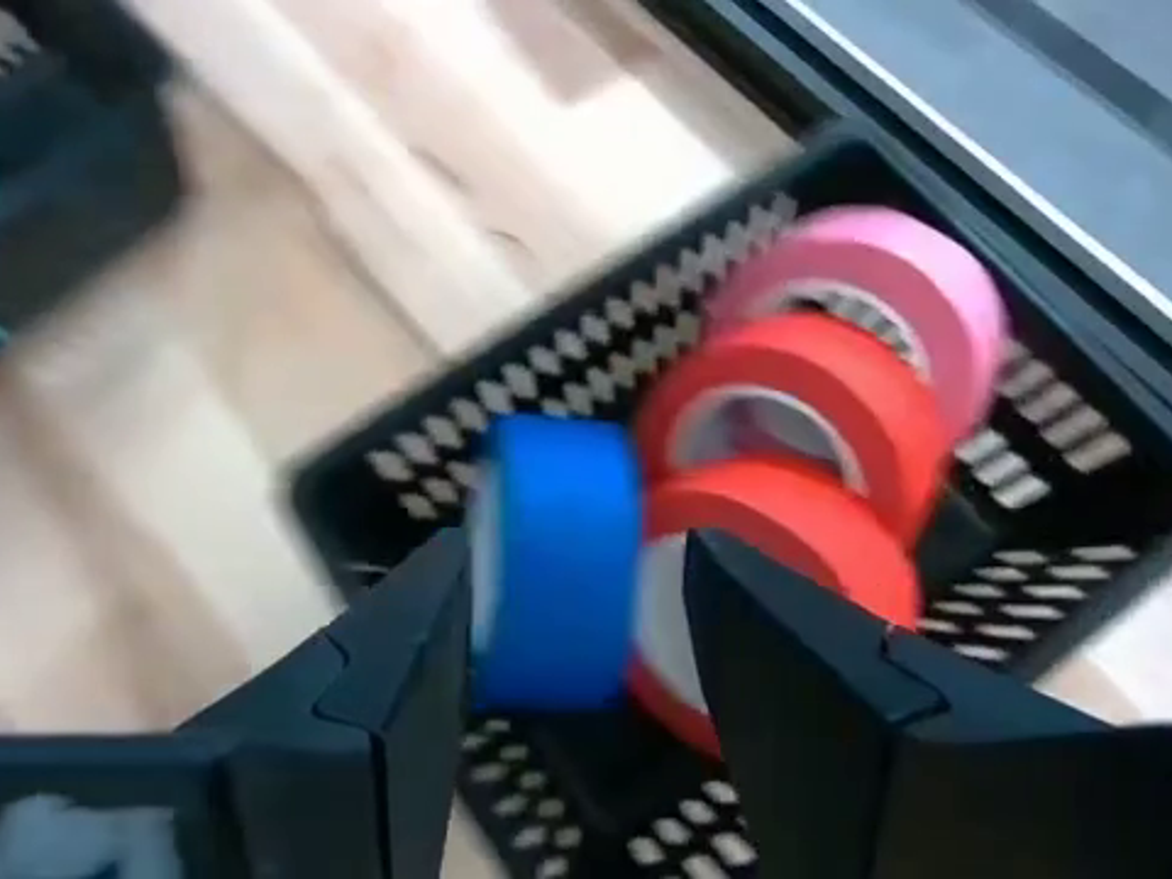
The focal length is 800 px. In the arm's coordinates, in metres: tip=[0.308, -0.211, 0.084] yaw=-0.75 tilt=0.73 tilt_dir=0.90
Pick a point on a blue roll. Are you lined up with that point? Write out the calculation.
Blue roll: at (557, 567)
Spot straight below the gripper: (594, 611)
Offset right in the image ≈ -0.007 m
Offset up in the image ≈ 0.007 m
Image right, in the arm's axes = (cos(yaw), sin(yaw)) = (cos(-0.75), sin(-0.75)) = (0.732, -0.682)
Image up, in the arm's axes = (-sin(yaw), cos(yaw)) = (0.682, 0.732)
Move = offset right × image right + offset up × image up = -0.007 × (0.732, -0.682) + 0.007 × (0.682, 0.732) = (0.000, 0.010) m
Goal = tip + move = (0.308, -0.211) + (0.000, 0.010) = (0.308, -0.201) m
Distance to move = √(0.000² + 0.010²) = 0.010 m
Lined up (within 0.02 m)? 0.010 < 0.02, so yes
